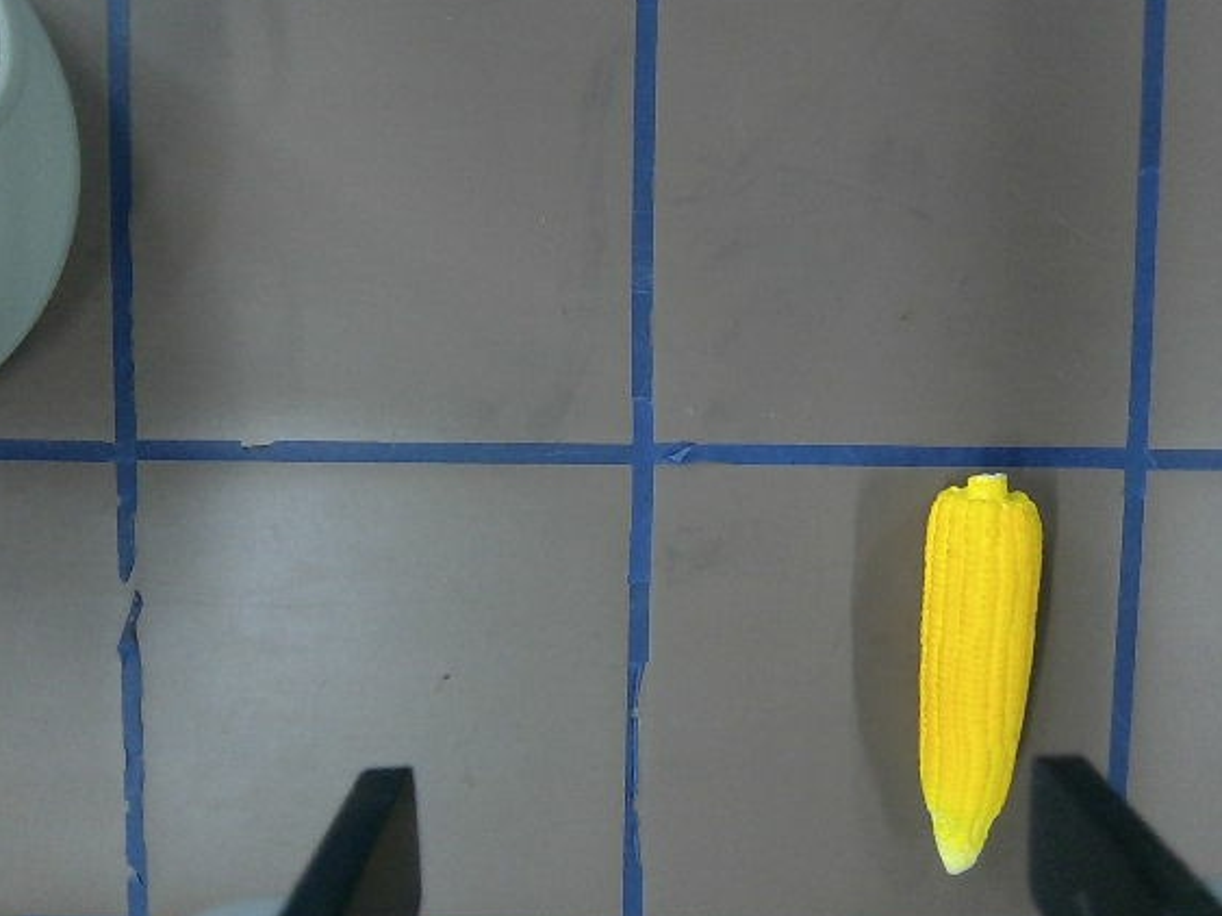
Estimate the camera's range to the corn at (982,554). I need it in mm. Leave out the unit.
439
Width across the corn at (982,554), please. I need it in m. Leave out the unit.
0.046
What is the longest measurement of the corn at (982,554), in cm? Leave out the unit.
18.7
